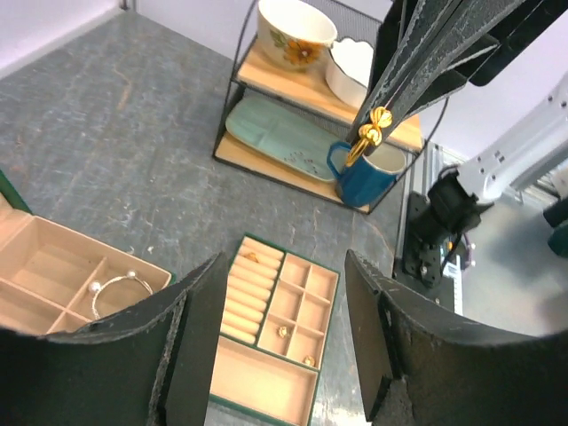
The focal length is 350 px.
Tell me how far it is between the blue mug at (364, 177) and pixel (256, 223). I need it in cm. 18.2
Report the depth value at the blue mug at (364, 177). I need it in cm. 54.3
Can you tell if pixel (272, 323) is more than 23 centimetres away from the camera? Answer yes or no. yes
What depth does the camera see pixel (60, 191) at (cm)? 47.1
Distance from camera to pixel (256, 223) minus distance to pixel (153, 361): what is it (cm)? 47.8
